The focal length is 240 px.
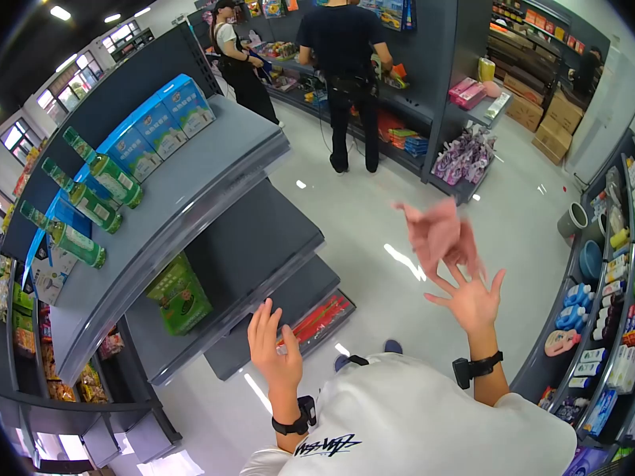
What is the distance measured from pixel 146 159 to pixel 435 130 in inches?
64.61

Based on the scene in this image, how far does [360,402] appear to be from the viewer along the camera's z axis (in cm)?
32.6

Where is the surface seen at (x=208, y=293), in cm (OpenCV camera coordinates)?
(-28.7, 14.5, 58.7)

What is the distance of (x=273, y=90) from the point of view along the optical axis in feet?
9.427

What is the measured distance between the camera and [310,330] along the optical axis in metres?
1.385

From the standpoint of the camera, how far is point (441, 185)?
180.0cm

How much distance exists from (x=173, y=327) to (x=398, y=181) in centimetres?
198.1

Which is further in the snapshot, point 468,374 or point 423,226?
point 423,226

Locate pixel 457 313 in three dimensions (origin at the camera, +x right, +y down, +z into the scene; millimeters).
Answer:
(292, 156, 432)

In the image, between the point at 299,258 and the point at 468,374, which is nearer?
the point at 468,374

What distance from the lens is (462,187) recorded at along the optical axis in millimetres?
1731

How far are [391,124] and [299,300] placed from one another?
1.764 metres

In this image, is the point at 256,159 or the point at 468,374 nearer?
the point at 256,159

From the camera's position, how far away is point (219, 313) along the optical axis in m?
0.558

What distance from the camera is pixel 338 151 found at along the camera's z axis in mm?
1890

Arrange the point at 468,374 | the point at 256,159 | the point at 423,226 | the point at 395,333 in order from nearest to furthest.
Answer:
the point at 256,159 → the point at 468,374 → the point at 423,226 → the point at 395,333

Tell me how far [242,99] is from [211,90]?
2.357m

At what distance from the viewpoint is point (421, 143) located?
1.813 meters

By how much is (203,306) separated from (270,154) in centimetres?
41.8

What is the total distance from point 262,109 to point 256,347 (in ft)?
8.902

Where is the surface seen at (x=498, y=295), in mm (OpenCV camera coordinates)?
(360, 113, 377)

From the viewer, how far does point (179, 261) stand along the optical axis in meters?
0.575

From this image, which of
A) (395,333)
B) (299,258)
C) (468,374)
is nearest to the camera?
(468,374)
